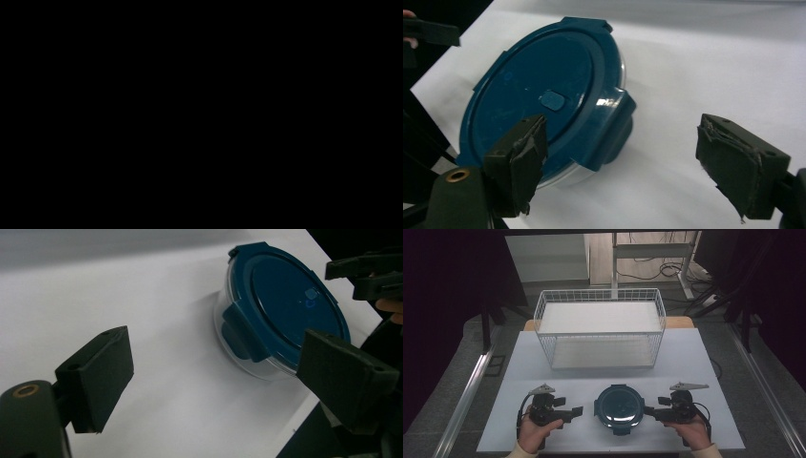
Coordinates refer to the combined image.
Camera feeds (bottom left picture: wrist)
Estimate the distance between the camera and the surface at 112,323.
(a) 181 mm
(b) 125 mm
a
In this picture, how far from the camera is the container near 279,318?
(a) 110 mm
(b) 270 mm
(c) 172 mm
(d) 423 mm
c
Distance of the surface at 68,392 from the lens?
(a) 116 mm
(b) 67 mm
b
is the surface at 68,431 nearer to camera compared to the surface at 387,430
(a) No
(b) Yes
a
I'm trying to figure out if the surface at 103,390 or the surface at 41,310 is closer to the camera. Which?
(a) the surface at 103,390
(b) the surface at 41,310
a
Estimate the camera's range to the surface at 115,325.
(a) 182 mm
(b) 93 mm
a
